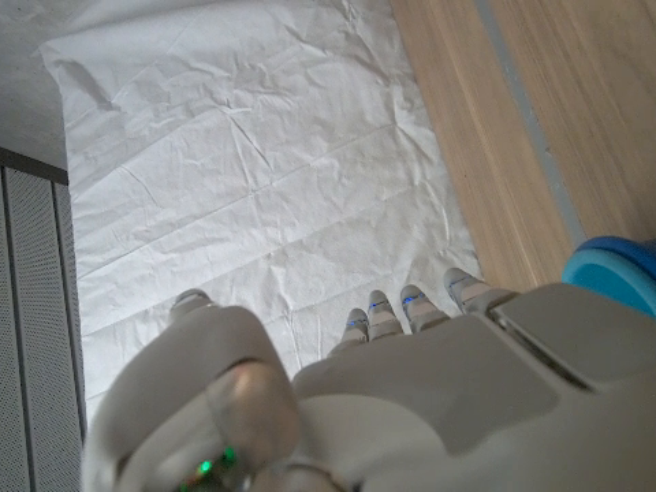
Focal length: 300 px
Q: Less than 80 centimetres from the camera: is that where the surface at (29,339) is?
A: no
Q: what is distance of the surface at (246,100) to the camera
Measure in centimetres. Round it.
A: ~62 centimetres
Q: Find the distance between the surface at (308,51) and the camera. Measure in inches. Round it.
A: ~24 inches
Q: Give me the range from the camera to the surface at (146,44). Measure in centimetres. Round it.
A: ~72 centimetres
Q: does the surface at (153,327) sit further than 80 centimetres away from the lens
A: no
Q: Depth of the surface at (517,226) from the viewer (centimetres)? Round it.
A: ~34 centimetres
